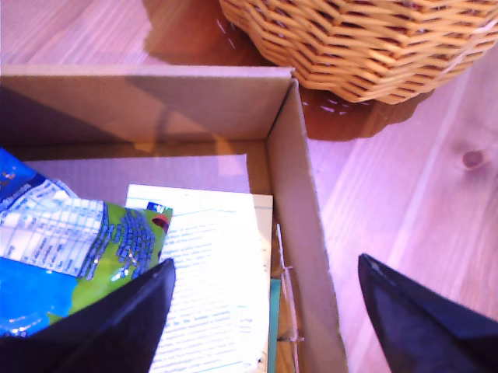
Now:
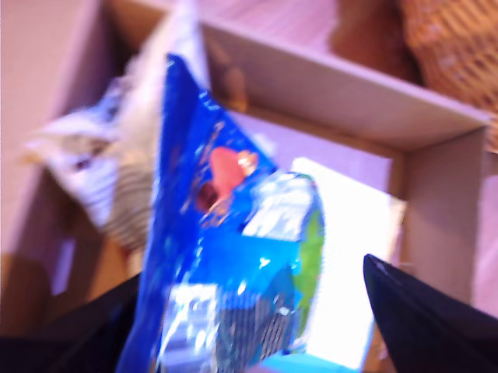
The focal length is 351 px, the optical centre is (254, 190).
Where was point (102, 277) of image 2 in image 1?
out of view
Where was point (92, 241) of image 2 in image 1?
out of view
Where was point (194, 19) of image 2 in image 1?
out of view
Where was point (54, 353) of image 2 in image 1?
on the gripper
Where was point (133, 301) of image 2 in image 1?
on the gripper
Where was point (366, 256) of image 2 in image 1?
on the gripper
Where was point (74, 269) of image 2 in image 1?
out of view
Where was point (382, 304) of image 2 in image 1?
on the gripper
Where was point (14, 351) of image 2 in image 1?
on the gripper
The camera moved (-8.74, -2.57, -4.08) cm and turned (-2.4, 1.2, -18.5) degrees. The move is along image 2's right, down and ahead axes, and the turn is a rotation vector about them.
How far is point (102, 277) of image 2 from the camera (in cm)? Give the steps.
Match in image 1: out of view, so can't triangulate
Estimated depth ≈ 18.7 cm
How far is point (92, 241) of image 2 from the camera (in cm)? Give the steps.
Match in image 1: out of view, so can't triangulate
Estimated depth ≈ 18.8 cm
